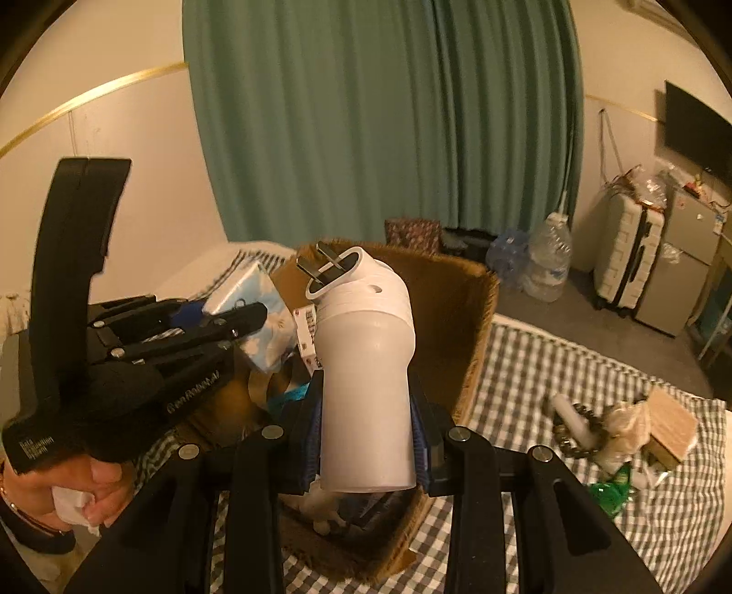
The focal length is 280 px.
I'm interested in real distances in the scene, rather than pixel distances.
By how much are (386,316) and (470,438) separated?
53 millimetres

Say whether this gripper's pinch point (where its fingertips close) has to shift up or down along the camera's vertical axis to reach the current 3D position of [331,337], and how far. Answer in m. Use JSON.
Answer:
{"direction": "up", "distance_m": 0.025}

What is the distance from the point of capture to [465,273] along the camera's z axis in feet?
0.793

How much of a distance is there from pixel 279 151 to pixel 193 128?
0.328 m

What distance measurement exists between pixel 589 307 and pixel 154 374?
5.535 ft

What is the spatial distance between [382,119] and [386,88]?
7.07 inches

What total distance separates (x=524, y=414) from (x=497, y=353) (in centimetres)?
8.8

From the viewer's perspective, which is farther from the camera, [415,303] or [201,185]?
[201,185]

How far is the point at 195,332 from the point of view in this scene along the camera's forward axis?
111 millimetres

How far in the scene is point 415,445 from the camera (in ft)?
0.273

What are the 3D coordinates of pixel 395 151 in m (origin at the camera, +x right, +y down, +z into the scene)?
(0.156, -0.810, 1.304)

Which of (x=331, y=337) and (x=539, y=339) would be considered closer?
(x=331, y=337)

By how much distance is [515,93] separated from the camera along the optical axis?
1145mm

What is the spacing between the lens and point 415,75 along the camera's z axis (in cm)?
116.4

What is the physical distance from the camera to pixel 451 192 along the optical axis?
1.766 m

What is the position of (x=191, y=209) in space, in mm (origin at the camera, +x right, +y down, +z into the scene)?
(-428, -238, 565)

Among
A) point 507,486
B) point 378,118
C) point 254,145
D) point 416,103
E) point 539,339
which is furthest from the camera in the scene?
point 416,103

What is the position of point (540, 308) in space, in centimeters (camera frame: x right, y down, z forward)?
(87.5, 0.7, 121.9)

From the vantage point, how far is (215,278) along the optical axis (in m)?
0.533

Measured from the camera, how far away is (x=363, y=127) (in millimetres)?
1041

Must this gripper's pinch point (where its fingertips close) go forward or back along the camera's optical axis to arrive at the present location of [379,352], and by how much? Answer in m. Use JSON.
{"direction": "back", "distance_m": 0.030}

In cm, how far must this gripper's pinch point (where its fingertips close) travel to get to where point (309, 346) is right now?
13.5

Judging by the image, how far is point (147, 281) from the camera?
521mm

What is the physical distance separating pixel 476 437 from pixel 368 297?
63 millimetres

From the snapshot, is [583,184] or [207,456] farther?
[583,184]

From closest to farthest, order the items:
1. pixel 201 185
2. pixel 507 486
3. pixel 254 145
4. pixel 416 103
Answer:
1. pixel 507 486
2. pixel 201 185
3. pixel 254 145
4. pixel 416 103

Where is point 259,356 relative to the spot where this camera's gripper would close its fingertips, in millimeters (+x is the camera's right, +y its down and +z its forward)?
(-70, -4, 42)
